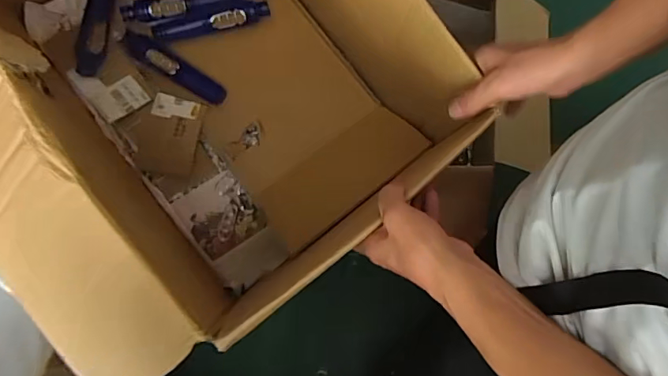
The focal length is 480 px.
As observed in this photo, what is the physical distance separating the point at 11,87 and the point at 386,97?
464mm

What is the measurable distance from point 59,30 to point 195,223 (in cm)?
34.6

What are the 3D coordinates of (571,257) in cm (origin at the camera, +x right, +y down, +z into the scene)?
(18.6, 5.4, 35.9)

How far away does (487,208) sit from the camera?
2.724 ft

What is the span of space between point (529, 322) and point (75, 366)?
0.433 m

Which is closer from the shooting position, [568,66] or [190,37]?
[568,66]

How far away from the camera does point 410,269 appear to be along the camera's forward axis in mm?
407

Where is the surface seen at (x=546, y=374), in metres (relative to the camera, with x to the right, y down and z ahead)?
(0.147, 0.128, 0.322)

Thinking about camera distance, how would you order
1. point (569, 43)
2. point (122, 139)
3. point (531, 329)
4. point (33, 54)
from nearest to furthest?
point (531, 329) < point (569, 43) < point (33, 54) < point (122, 139)

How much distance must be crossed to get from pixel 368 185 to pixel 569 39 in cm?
40.0

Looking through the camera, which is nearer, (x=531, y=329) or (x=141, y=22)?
(x=531, y=329)

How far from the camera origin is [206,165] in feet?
2.470

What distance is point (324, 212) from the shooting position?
74.6 centimetres

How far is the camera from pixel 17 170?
1.521ft

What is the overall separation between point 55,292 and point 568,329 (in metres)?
0.463

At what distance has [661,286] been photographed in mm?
273

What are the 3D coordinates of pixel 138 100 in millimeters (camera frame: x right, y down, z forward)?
(-282, -130, 743)

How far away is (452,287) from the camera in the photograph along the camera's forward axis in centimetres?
38.1

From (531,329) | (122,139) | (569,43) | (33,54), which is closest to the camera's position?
(531,329)

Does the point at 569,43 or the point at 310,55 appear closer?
the point at 569,43

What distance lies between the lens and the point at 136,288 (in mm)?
444

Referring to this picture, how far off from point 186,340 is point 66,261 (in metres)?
0.141

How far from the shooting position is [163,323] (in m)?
0.438
